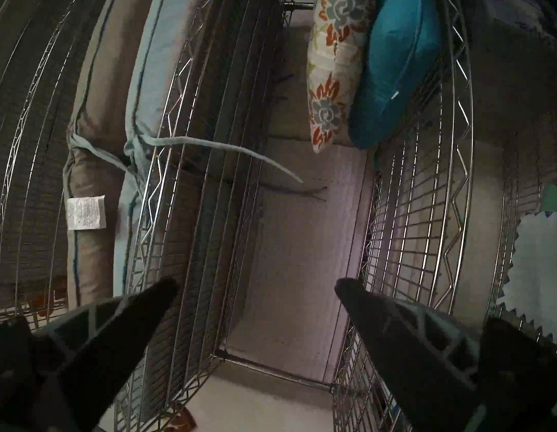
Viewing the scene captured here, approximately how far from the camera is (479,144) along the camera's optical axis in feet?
2.40

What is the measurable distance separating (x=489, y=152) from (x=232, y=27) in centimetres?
81.6

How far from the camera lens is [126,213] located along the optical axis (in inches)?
14.23

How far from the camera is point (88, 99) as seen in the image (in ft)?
1.21

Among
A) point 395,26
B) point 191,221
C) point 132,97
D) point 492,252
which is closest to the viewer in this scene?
point 395,26

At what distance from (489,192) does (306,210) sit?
1.886 feet

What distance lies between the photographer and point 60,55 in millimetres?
445

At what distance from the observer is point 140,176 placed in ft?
1.13

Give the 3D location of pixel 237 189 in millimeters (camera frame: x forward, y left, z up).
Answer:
(662, 106, 72)

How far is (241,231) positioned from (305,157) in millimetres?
355

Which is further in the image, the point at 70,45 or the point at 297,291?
the point at 297,291

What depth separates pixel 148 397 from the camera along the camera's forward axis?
1.250 ft

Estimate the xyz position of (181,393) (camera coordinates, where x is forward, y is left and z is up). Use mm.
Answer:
(514, 219, -412)

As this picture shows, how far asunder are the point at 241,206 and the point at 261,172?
245 mm

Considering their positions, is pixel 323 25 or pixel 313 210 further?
pixel 313 210

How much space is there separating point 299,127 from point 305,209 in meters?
0.28

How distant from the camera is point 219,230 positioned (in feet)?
1.91

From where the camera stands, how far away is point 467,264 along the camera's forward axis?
2.349 feet

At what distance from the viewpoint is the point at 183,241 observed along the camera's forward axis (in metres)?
0.43

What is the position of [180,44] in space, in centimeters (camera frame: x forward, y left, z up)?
(34.0, 14.3, 25.6)

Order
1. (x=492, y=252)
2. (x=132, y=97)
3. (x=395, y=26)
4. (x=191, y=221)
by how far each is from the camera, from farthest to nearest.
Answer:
1. (x=492, y=252)
2. (x=191, y=221)
3. (x=132, y=97)
4. (x=395, y=26)

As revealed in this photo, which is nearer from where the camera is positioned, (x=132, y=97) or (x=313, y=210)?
(x=132, y=97)

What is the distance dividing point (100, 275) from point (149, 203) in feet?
0.60
